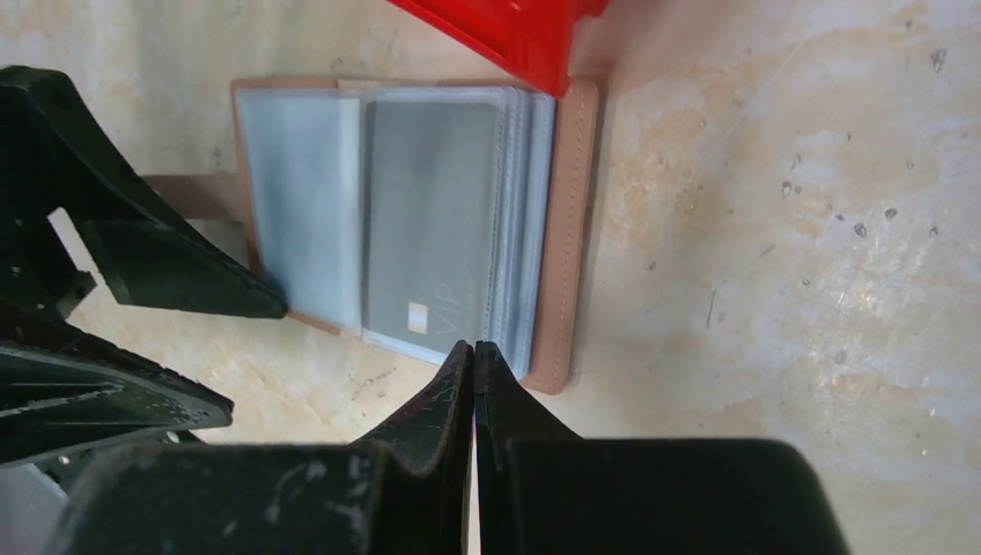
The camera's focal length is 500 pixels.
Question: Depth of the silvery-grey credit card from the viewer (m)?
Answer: 0.177 meters

